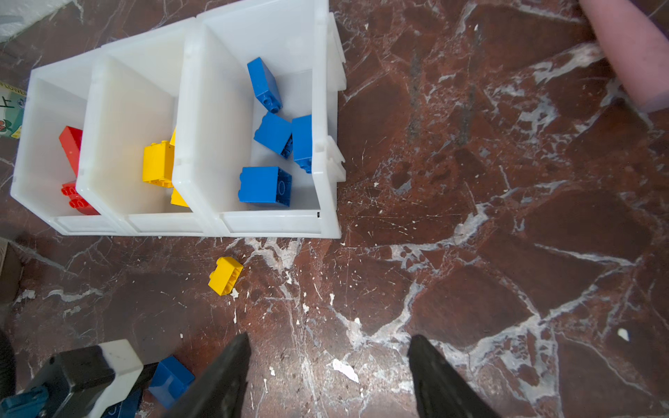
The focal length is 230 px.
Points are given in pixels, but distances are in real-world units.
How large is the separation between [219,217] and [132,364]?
4.62 inches

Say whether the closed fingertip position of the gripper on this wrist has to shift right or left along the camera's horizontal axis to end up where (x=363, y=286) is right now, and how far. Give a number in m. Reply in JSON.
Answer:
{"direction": "right", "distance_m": 0.036}

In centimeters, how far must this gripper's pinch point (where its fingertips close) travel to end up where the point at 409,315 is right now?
13.5

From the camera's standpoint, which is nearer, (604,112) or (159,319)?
(604,112)

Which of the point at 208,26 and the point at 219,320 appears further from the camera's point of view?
the point at 219,320

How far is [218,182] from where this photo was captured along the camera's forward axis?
0.703 feet

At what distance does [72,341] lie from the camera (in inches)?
12.52

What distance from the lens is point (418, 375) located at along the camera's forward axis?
0.08 m

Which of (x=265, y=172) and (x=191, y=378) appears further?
(x=191, y=378)

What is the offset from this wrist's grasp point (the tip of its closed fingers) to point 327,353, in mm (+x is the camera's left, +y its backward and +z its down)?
(-2, -125, 75)

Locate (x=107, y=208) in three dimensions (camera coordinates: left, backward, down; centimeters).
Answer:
(22.1, -23.8, -0.2)

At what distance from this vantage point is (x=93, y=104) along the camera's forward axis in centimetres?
23.5

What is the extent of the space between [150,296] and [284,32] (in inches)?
12.34

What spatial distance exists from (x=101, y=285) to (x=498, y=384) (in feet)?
1.49

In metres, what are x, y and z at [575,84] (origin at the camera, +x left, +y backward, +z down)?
(-0.199, -0.188, -0.094)

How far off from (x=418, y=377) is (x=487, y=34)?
26.5 centimetres

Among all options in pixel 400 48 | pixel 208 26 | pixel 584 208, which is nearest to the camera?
pixel 584 208

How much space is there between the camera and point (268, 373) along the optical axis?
0.23 metres

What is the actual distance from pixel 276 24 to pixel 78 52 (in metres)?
0.43

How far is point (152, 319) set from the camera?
0.926 feet

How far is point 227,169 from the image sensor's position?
22.6cm

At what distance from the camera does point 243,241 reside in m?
0.26

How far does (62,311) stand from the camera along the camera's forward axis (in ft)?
1.09

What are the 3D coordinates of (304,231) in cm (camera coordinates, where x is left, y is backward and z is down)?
(1.9, -20.4, 1.7)

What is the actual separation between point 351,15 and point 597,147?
24.6 cm

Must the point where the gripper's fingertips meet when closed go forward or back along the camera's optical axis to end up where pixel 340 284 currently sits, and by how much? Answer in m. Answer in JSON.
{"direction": "forward", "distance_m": 0.129}

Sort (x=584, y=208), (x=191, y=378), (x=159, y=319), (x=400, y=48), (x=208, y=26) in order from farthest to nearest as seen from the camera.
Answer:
(x=159, y=319)
(x=191, y=378)
(x=400, y=48)
(x=208, y=26)
(x=584, y=208)
